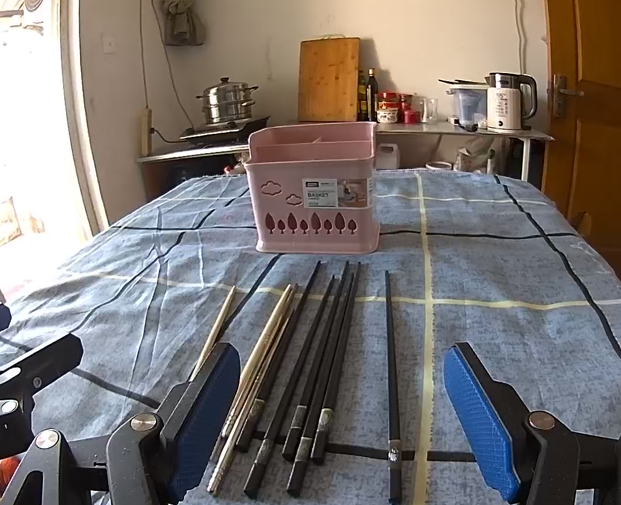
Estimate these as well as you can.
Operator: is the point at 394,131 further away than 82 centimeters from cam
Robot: yes
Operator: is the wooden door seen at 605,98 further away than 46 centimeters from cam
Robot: yes
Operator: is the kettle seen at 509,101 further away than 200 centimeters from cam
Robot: no
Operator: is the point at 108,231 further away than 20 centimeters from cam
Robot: yes
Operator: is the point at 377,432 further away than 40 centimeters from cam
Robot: no
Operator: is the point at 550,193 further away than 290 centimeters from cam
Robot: no
